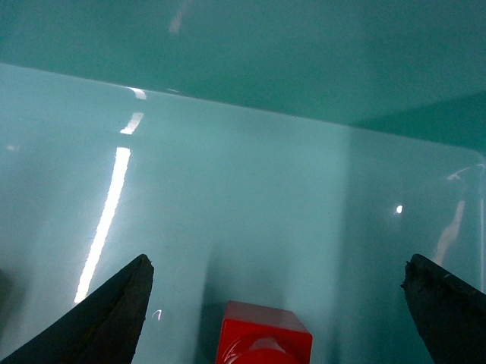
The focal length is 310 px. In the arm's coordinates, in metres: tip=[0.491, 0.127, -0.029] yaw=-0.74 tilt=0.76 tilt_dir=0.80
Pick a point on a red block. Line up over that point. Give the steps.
Red block: pixel (263, 334)
Going straight down, the gripper lands at: (265, 259)
Gap right in the image ~ -0.003 m
Gap up in the image ~ -0.024 m
Image right, in the arm's axes = (cos(yaw), sin(yaw)) = (cos(-0.74), sin(-0.74)) = (0.738, -0.674)
Image up, in the arm's axes = (-sin(yaw), cos(yaw)) = (0.674, 0.738)
Move = gap right * image right + gap up * image up = -0.003 * (0.738, -0.674) + (-0.024) * (0.674, 0.738) = (-0.018, -0.016) m
Target = tip + move = (0.491, 0.127) + (-0.018, -0.016) = (0.473, 0.111) m
Length of the move = sqrt((-0.018)**2 + (-0.016)**2) = 0.024 m
Lined up before the move (within 0.02 m)? 0.024 >= 0.02, so no
